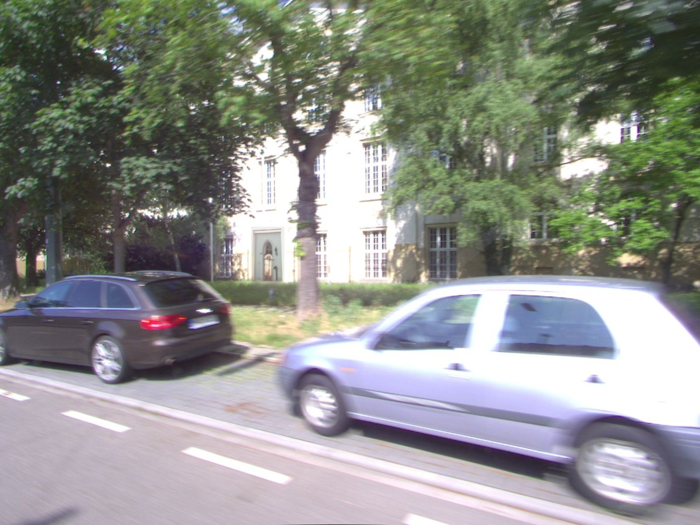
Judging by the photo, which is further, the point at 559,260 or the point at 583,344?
the point at 559,260

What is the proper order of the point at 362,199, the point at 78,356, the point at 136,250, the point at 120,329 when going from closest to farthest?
the point at 120,329 → the point at 78,356 → the point at 362,199 → the point at 136,250

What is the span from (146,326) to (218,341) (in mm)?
1012

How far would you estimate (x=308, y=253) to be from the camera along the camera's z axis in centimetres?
888

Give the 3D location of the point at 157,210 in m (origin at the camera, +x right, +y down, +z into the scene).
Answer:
(-13.24, -3.44, 29.13)

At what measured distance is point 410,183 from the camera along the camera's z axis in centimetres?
2195

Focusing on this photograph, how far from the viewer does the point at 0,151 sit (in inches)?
362

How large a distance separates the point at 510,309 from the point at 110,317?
4.98 metres

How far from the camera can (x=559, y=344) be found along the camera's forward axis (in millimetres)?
4128

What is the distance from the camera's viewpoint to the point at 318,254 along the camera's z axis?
29.8 ft

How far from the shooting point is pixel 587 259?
892 inches

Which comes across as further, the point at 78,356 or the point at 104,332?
the point at 78,356

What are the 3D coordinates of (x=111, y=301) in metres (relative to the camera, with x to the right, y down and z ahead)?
(-3.36, 0.53, 5.91)

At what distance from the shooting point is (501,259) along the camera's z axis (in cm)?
2409

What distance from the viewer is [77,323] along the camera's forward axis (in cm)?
585

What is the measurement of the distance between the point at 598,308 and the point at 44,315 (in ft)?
23.2

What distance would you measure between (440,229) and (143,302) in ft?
71.0

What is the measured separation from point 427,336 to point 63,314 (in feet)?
17.6

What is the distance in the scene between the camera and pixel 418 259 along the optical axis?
84.1ft

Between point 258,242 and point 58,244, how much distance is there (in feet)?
60.4

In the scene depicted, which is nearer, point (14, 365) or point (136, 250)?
point (14, 365)

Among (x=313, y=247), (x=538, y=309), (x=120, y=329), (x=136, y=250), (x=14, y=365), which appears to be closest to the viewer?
(x=538, y=309)

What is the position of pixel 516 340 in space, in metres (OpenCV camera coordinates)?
(1.42, 0.64, 3.74)
